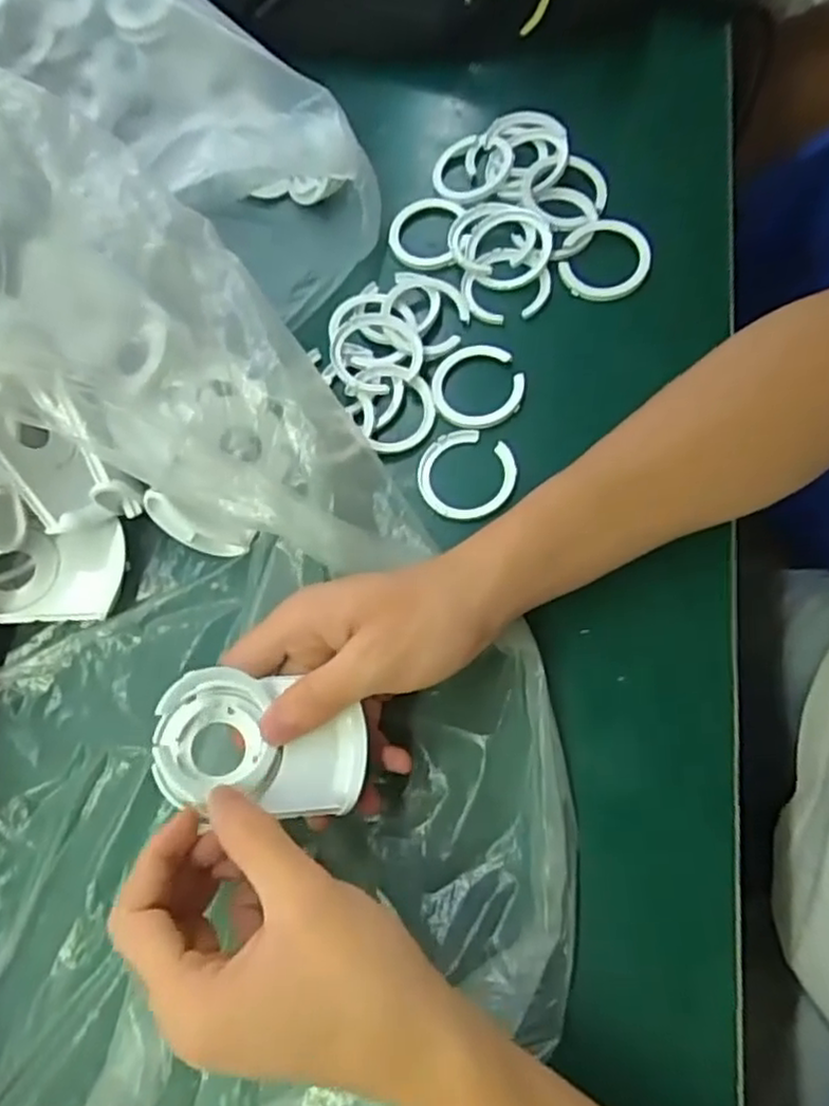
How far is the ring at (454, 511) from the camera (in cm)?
39.5
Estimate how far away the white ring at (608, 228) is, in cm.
42.7
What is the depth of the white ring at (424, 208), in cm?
45.6
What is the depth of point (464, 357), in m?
0.407
